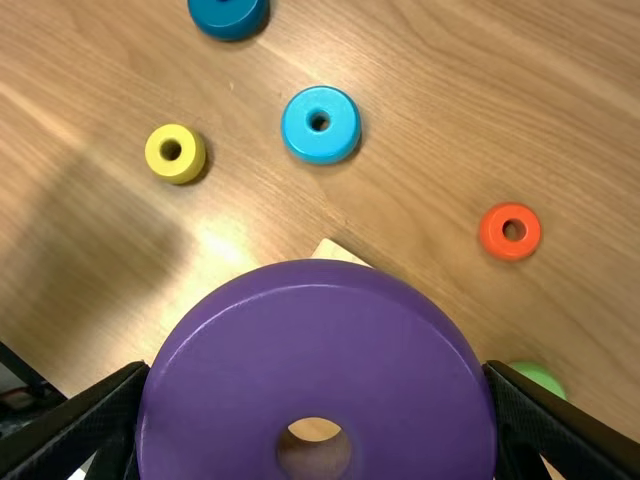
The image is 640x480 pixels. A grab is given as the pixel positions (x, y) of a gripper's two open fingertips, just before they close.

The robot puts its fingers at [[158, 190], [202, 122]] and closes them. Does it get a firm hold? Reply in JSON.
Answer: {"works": true}

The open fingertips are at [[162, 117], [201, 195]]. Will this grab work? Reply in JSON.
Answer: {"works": true}

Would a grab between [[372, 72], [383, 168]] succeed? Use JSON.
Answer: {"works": false, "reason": "misses"}

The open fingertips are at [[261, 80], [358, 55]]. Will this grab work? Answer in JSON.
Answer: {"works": false, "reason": "misses"}

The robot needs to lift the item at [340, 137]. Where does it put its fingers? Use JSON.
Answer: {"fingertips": [[272, 139], [371, 118]]}

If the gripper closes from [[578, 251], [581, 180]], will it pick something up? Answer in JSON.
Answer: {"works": false, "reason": "misses"}

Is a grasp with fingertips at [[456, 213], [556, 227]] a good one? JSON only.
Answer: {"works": true}

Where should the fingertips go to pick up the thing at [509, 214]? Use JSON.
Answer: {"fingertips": [[494, 191], [515, 274]]}

